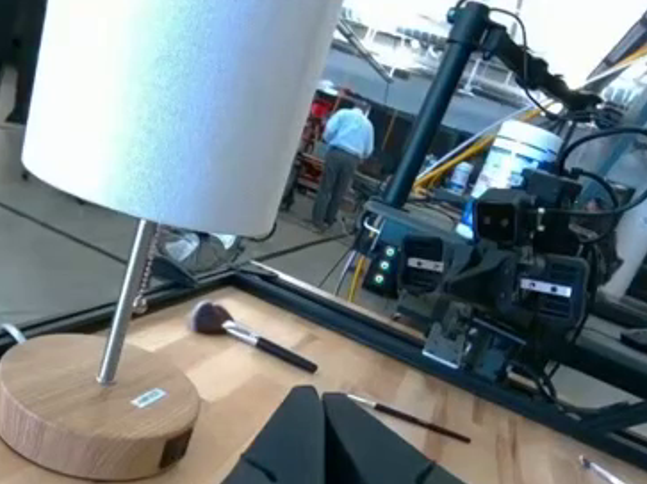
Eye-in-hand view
I need to know whether the makeup brush at pixel 211,321 is less than 80 cm from the hand's fingertips. yes
